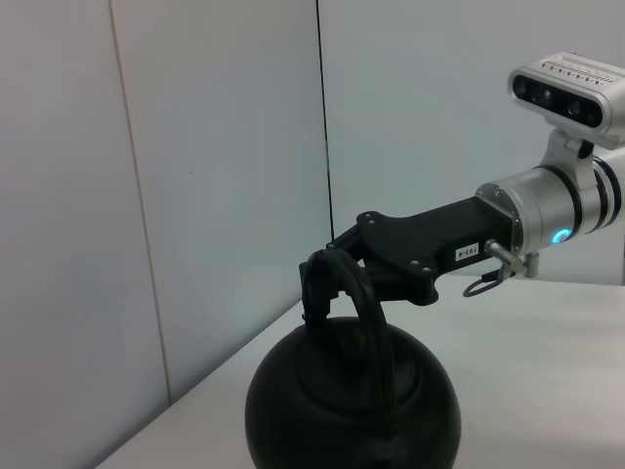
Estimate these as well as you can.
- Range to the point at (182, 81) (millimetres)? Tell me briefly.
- Roughly 566 millimetres from the viewpoint.
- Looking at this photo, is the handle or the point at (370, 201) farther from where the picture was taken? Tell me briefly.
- The point at (370, 201), it's more distant.
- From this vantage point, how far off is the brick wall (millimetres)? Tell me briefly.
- I can't tell, because I don't see any brick wall.
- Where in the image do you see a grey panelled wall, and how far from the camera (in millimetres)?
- (195, 195), 597 millimetres
